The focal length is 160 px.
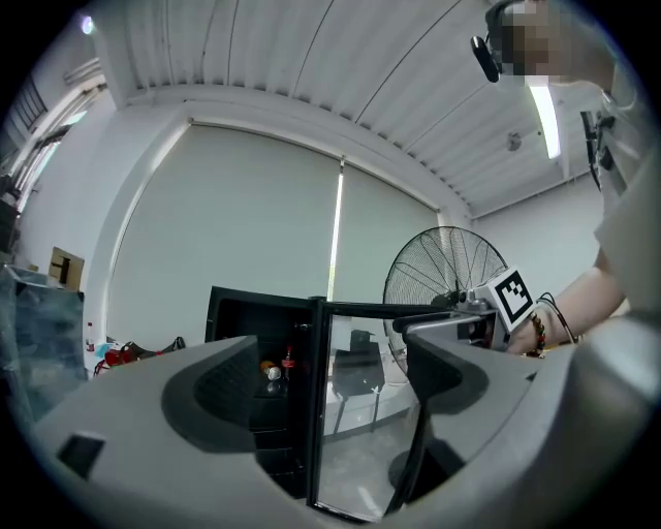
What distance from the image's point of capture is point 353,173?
1623 mm

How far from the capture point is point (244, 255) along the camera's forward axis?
40.18 inches

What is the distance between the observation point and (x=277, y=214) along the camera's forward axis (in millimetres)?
1184

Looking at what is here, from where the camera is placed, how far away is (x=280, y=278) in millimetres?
1094

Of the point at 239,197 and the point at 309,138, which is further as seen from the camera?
the point at 309,138

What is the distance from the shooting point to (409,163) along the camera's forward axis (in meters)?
1.736

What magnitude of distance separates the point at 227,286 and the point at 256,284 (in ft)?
0.652

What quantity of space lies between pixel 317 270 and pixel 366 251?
0.519 metres

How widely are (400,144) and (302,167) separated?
1.301 meters

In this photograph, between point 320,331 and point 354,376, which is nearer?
point 320,331

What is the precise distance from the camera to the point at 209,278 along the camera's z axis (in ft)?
2.907

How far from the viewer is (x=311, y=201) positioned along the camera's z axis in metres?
1.333

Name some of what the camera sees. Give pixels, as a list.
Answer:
- fridge (258, 394)
- door (366, 412)

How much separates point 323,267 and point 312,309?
72.3 centimetres

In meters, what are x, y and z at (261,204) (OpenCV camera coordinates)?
(-0.571, -0.481, 1.148)

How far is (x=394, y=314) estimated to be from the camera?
0.407m

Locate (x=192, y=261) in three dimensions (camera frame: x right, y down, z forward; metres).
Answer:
(-0.959, -0.011, 0.854)
